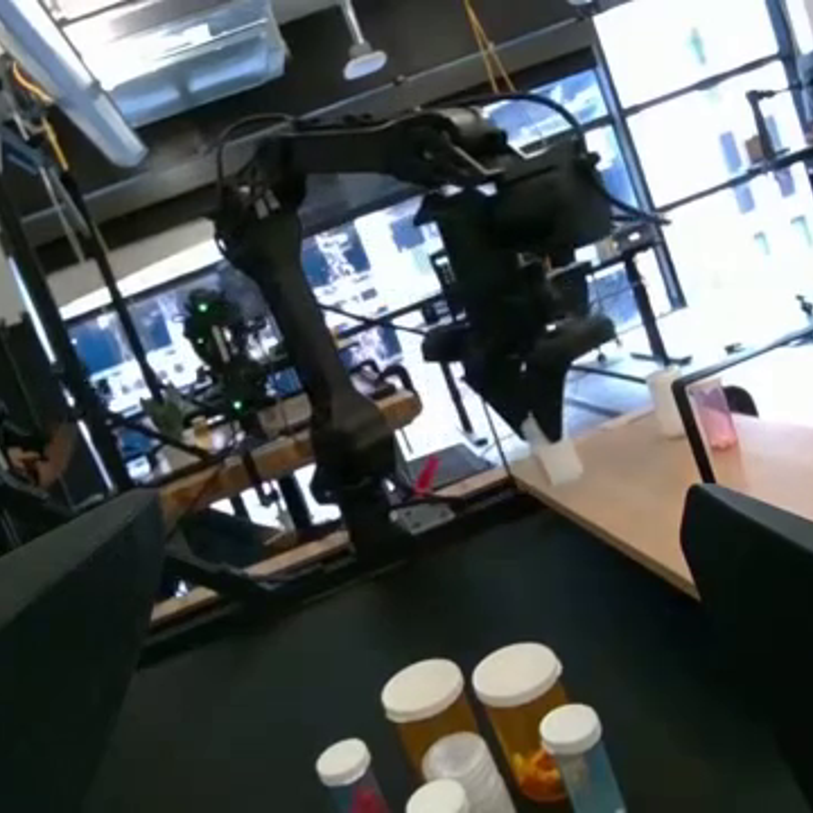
> how far forward must the claw go to be level with the white cap at pixel (518, 674)
Approximately 20.3 cm.
> To have my jaws aim straight at the white cap at pixel (518, 674), which way in my camera view: up or down?
Down, as the camera sees it.
> How far laterally do the gripper fingers have to travel to be aligned with the white cap at pixel (518, 674)?
Estimate: 6.1 cm right.
